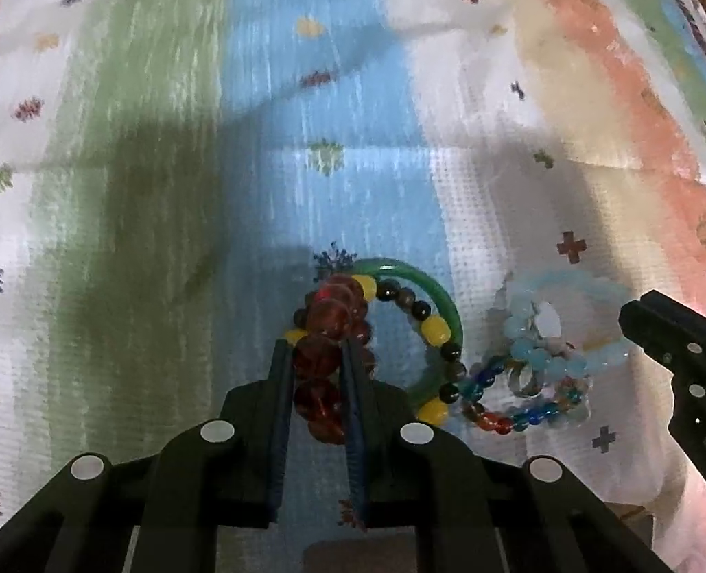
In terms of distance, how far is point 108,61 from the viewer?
0.679ft

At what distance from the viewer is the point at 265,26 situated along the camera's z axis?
0.24 m

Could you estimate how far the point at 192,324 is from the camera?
7.11 inches

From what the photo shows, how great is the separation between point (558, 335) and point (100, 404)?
0.757 ft

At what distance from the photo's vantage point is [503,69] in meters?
0.26

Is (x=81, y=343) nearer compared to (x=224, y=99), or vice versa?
(x=81, y=343)

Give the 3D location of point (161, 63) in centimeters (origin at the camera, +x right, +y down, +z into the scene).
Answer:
(-11.6, -13.7, 21.4)

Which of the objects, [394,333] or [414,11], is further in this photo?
[414,11]

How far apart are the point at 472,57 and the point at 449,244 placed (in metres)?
0.14

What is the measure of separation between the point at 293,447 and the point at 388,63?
227mm

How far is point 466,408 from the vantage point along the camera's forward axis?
7.66 inches

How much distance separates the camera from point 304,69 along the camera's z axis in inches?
9.10

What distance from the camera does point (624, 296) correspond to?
22.9 cm

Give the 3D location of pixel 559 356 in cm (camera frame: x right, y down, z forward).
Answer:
(11.2, 3.9, 20.7)

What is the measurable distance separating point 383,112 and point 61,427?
0.776ft

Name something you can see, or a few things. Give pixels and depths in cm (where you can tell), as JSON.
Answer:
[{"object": "multicolour glass bead bracelet", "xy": [506, 408]}, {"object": "red bead bracelet", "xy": [324, 347]}, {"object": "striped cloth", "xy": [144, 87], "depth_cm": 20.7}, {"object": "pale blue bead bracelet", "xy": [562, 326]}, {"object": "green bangle", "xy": [448, 305]}]

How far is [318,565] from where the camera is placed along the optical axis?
0.16m

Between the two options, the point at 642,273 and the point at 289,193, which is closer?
the point at 289,193
